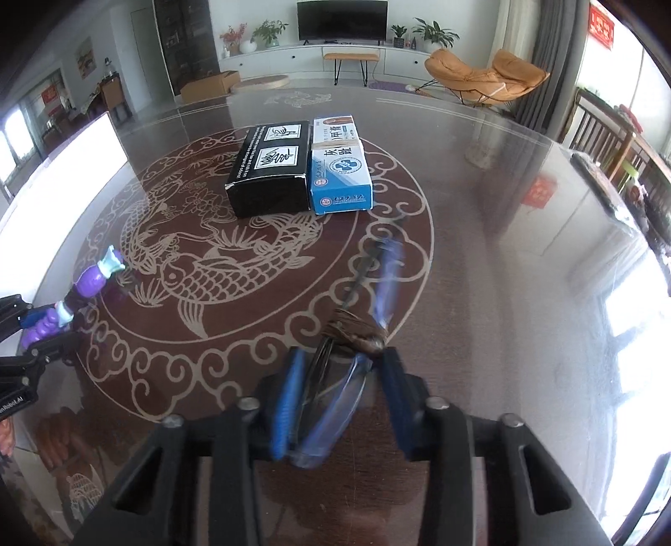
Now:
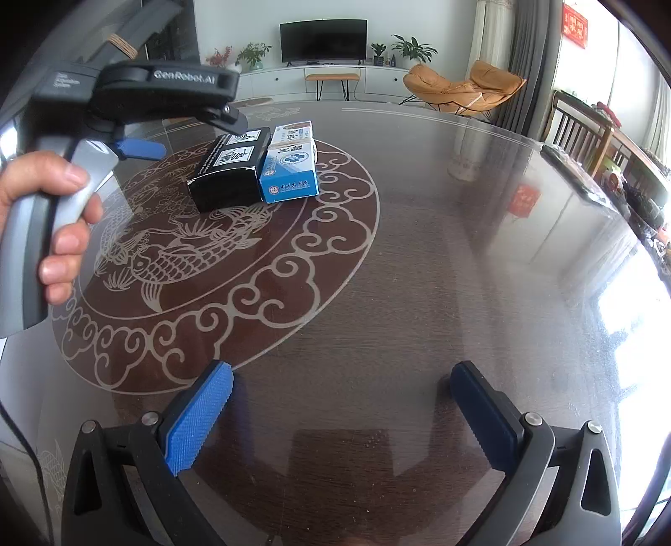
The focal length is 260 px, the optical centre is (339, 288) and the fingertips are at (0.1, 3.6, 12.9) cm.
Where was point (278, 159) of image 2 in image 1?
[327, 164]
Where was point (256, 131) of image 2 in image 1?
[295, 125]
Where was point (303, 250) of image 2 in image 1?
[362, 275]
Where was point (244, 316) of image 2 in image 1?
[305, 348]
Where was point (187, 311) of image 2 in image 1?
[239, 340]
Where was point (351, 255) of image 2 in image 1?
[411, 283]
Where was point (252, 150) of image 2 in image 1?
[297, 151]
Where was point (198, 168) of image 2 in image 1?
[235, 168]
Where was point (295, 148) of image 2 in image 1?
[344, 152]
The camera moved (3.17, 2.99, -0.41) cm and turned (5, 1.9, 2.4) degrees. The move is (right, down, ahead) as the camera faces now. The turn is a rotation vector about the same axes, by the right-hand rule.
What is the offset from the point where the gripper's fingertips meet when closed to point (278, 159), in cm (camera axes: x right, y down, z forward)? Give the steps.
In image 1: (327, 164)
Lens distortion: too large to triangulate
Estimated depth ≈ 19.4 cm
Right of the camera ≈ -5.1 cm
Down from the camera ≈ -10.7 cm
Offset = (right, down, depth) − fingertips = (-5.1, -10.7, 19.4) − (0.1, 3.6, 12.9) = (-5.2, -14.3, 6.5) cm
Between the fingers? no
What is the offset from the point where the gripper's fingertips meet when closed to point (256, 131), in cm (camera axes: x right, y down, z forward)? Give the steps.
In image 1: (295, 125)
Lens distortion: too large to triangulate
Estimated depth ≈ 22.3 cm
Right of the camera ≈ -8.5 cm
Down from the camera ≈ -16.2 cm
Offset = (right, down, depth) − fingertips = (-8.5, -16.2, 22.3) − (0.1, 3.6, 12.9) = (-8.6, -19.8, 9.4) cm
Between the fingers? no
